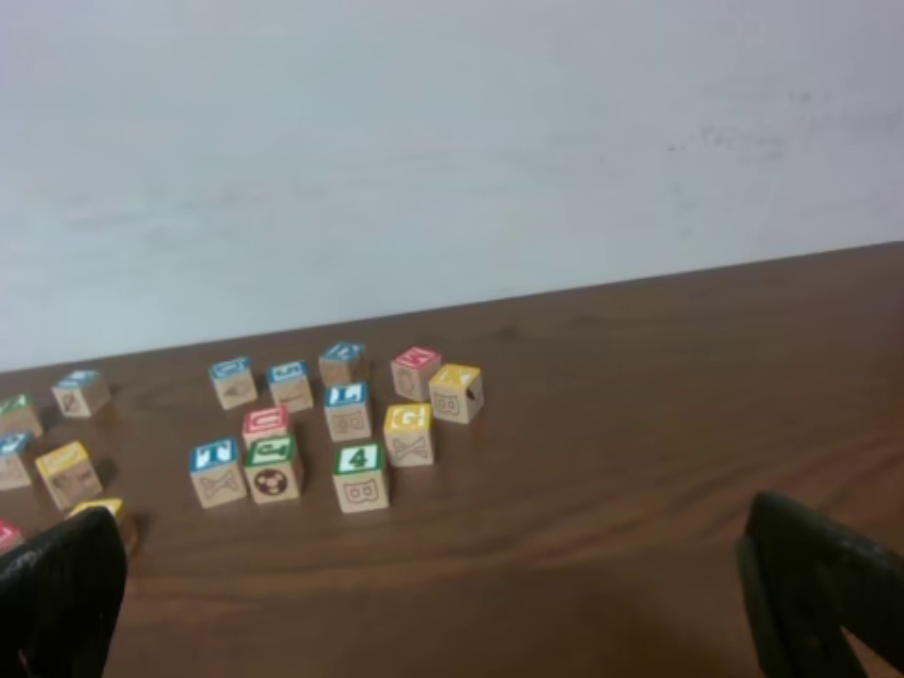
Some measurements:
Query: What's the actual width across the block at (360, 473) (centimeters)?
Result: Around 3.1 cm, I'd say.
Query: How far back from the lens is the cube at (219, 481) (centimeters)?
Result: The camera is 39.7 cm from the cube at (219, 481).
Query: Set the gripper width for the cube at (219, 481): how wide is it (centimeters)?
Result: 3.2 cm wide.
Query: What distance separates the block at (360, 473) from the camera (centimeters)?
Result: About 36.9 cm from the camera.
